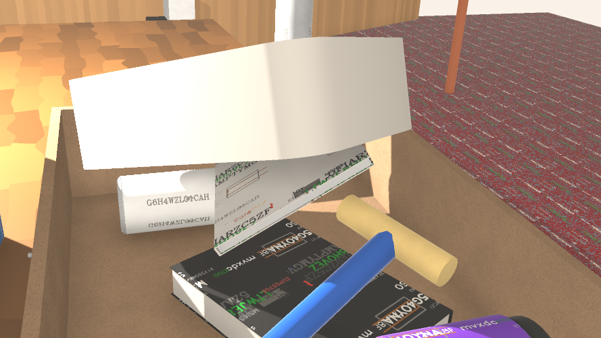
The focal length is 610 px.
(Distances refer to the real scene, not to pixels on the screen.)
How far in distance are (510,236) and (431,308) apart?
0.310ft

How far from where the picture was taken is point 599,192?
7.920 feet

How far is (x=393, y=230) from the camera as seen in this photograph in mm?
506

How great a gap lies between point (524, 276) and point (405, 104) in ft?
0.606

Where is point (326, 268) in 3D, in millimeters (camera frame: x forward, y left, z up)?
(595, -26, -97)

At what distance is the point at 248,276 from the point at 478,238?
223 millimetres

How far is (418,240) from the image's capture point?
1.621 feet

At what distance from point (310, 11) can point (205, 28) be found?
2.908 ft

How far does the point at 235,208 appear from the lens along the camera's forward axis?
57.9 cm

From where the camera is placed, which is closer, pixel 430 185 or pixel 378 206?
pixel 430 185

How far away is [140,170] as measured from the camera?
781 mm

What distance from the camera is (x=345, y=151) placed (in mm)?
551

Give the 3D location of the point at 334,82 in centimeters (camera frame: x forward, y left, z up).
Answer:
(46.2, -2.6, 6.5)

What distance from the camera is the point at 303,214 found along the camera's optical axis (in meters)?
0.756

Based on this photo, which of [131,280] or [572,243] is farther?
[572,243]

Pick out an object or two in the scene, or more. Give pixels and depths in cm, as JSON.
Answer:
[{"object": "hammer", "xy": [364, 268], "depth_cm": 48.6}, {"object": "book", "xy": [284, 279], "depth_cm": 57.6}, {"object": "bin", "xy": [245, 104], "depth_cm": 46.4}, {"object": "can", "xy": [166, 200], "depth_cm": 67.1}]

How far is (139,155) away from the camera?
1.765ft

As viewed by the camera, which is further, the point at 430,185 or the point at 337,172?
the point at 430,185
